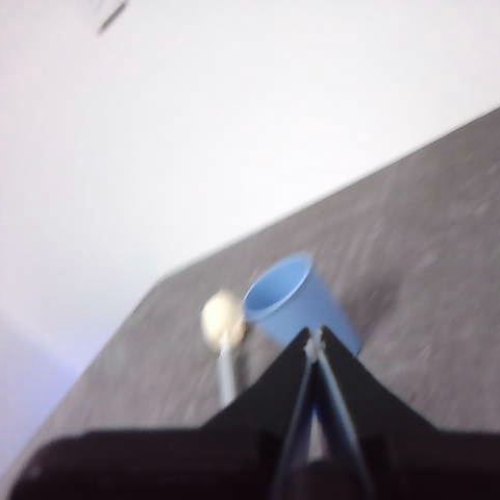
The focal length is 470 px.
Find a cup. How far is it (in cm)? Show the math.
Pixel: (290, 299)
Opposite edges: (271, 336), (333, 298)
Apparent size = √((333 - 271)² + (336 - 298)²) = 73 px
Physical size ≈ 7.0 cm
Distance from the camera = focal length × physical size / apparent size = 470 × 7.0 / 73 = 45.1 cm
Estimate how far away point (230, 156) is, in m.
0.901
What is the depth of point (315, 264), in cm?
68.9
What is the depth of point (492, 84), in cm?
71.5
